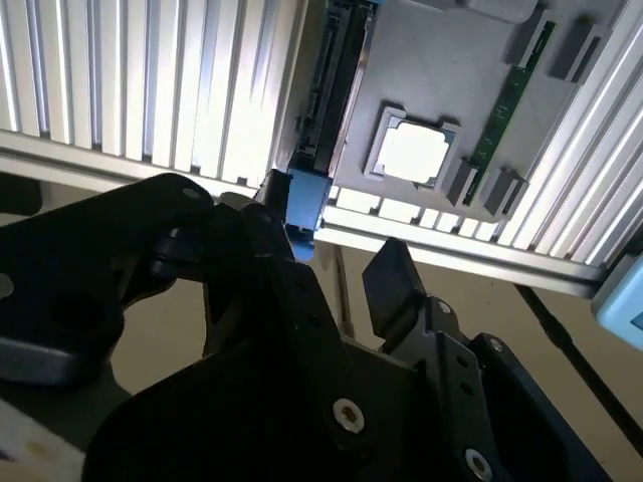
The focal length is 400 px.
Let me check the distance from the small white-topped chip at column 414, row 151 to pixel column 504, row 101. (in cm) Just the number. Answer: 7.4
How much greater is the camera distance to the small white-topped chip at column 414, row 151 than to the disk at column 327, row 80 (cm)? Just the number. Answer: 15.0
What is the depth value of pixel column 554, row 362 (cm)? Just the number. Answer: 152.2
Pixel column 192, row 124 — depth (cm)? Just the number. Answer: 32.2
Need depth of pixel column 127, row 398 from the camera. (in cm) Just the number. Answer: 6.5
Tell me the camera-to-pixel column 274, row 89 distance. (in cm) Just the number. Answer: 30.7
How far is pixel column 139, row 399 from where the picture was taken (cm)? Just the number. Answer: 6.2
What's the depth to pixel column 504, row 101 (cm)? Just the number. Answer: 29.3
